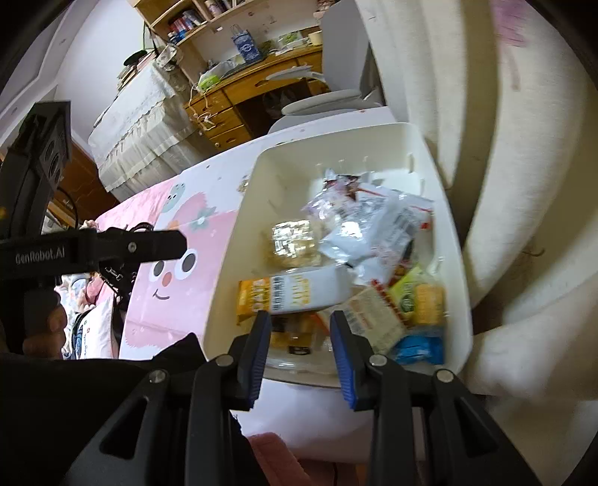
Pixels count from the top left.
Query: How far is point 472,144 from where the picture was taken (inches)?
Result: The camera is 6.5 in from point 472,144.
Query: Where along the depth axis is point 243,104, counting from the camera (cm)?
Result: Estimated at 126.0 cm.
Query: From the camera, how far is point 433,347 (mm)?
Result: Somewhere near 185 mm.
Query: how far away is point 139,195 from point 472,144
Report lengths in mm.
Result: Estimated: 1511 mm.
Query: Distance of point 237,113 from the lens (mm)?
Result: It's 1238 mm away.
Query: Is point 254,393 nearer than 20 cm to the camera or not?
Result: yes
